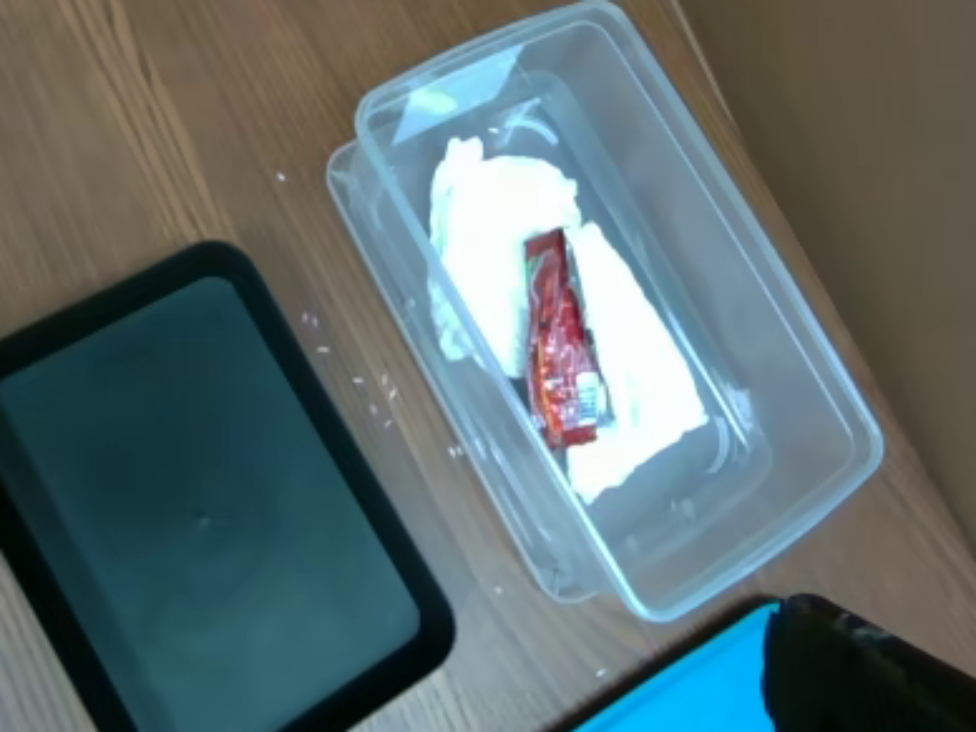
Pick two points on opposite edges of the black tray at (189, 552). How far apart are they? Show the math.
Real span ≈ 19.7 cm
Opposite edges: (37, 614), (353, 443)
Span in pixels = √((353 − 37)² + (614 − 443)²) = 359 px
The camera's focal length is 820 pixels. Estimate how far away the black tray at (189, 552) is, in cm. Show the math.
Depth = focal length × real span / span in pixels = 820 × 19.7 / 359 = 45.0 cm
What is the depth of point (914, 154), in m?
0.495
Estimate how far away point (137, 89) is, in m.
0.513
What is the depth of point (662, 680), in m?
0.503
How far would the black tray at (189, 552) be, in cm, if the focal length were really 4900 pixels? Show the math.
Depth = focal length × real span / span in pixels = 4900 × 19.7 / 359 = 268.9 cm
